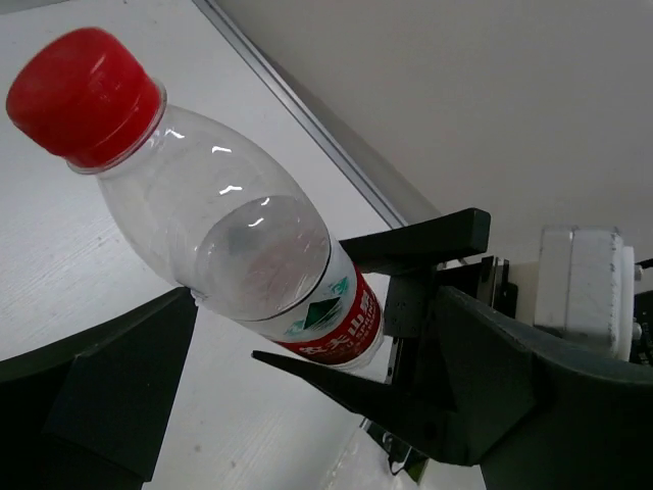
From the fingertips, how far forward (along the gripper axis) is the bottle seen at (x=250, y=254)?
1.0 centimeters.
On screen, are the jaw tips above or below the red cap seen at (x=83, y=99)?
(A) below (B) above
(A) below
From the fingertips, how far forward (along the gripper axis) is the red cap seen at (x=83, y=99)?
0.7 centimeters.
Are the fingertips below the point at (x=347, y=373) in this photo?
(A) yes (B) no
(B) no
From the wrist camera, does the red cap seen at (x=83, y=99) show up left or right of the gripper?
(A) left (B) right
(A) left
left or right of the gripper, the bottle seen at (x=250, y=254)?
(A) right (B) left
(B) left
